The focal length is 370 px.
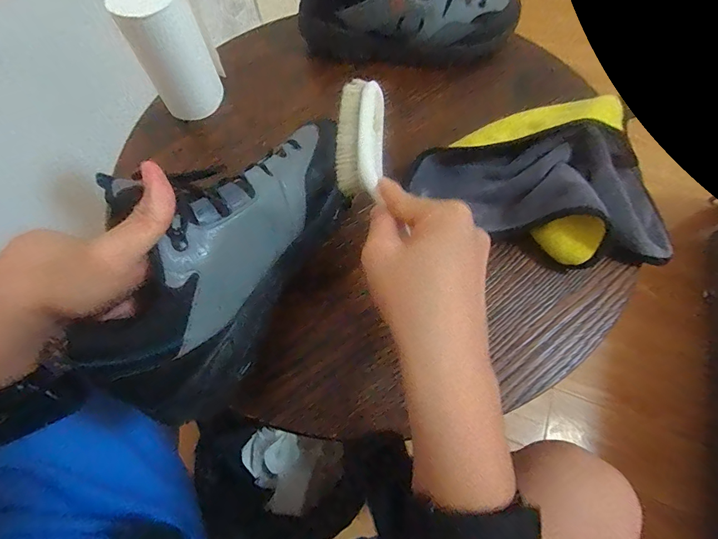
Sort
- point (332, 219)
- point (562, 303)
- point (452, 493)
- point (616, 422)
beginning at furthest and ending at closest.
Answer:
point (616, 422) → point (562, 303) → point (332, 219) → point (452, 493)

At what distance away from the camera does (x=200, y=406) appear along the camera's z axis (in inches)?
10.42

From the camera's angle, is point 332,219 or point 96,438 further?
point 96,438

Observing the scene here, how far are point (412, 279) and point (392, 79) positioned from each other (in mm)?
375

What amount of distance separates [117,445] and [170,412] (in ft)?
0.929

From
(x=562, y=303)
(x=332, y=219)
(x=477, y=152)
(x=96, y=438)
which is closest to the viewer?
(x=332, y=219)

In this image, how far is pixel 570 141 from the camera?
1.246 ft

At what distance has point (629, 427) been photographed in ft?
2.863

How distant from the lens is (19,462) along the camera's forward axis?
1.205 feet

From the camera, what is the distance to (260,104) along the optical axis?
19.09 inches

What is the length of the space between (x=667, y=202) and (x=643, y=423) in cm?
65.3

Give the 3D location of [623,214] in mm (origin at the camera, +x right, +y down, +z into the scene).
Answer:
(245, -51, 345)

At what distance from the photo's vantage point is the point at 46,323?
0.783ft

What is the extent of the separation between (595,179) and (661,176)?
1.030 metres

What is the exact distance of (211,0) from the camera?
1030 mm

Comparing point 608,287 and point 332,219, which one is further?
point 608,287

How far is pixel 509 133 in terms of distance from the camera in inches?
15.95

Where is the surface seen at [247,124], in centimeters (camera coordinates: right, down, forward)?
(-14.2, -18.6, 47.8)

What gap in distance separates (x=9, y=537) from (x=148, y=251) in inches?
13.04

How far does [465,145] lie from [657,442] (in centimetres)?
85.9

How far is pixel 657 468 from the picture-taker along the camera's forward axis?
0.801m

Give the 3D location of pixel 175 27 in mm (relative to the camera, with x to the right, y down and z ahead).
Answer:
(-191, -251, 387)
